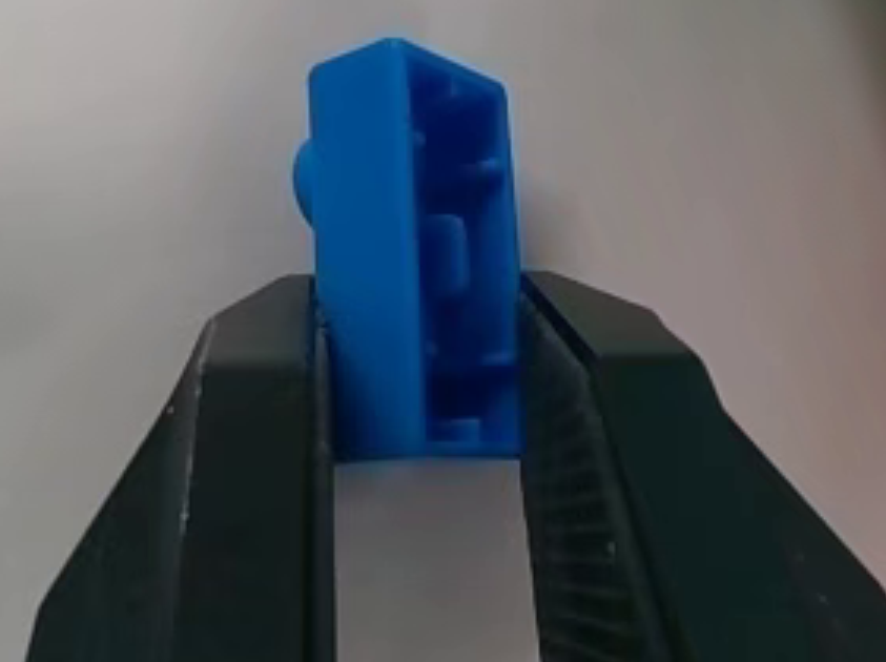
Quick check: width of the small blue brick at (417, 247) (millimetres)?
16

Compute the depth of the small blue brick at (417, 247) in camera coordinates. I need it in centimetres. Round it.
10

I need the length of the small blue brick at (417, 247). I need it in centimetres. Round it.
3

